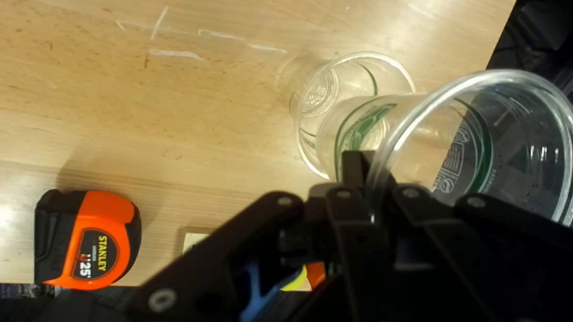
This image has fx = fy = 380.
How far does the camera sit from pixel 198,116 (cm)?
~36.2 centimetres
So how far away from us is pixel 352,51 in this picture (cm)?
~37.5 centimetres
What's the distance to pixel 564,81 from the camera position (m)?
~1.452 metres
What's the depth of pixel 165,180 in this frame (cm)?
~37.7 centimetres
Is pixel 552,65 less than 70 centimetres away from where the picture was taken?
No
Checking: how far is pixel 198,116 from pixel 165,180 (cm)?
~7.2 centimetres
